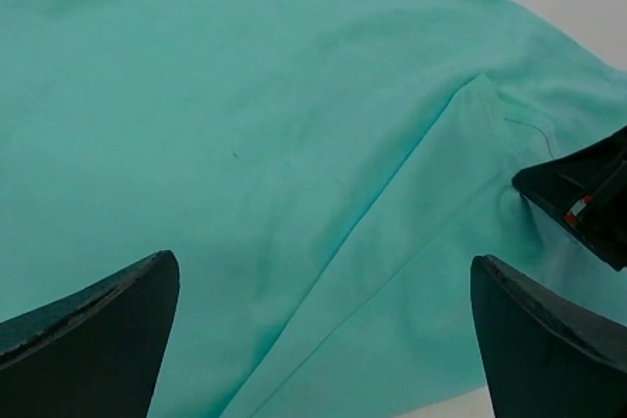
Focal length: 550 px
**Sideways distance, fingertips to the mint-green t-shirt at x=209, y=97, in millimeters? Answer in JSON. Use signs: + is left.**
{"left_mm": 75}

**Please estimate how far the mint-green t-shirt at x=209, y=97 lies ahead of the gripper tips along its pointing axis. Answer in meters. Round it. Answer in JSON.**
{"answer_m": 0.16}

